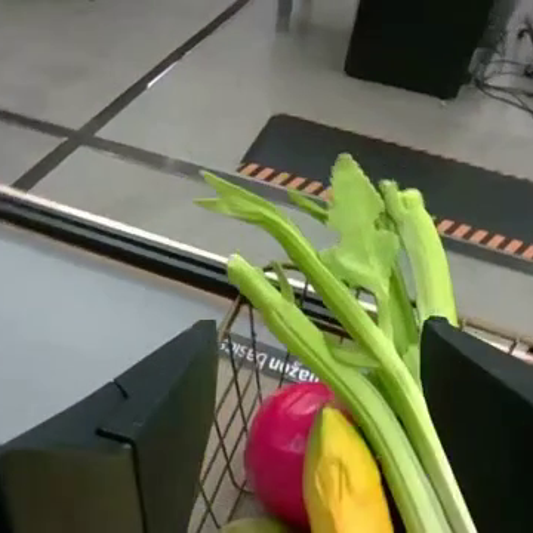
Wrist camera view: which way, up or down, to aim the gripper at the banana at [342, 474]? down
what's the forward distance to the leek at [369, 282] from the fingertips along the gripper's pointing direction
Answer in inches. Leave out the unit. 4
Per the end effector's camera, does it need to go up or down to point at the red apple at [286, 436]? down
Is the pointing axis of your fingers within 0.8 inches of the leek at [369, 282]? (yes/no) no
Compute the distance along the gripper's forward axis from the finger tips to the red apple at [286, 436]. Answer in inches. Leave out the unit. 4
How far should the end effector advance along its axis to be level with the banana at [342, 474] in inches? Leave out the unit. 2
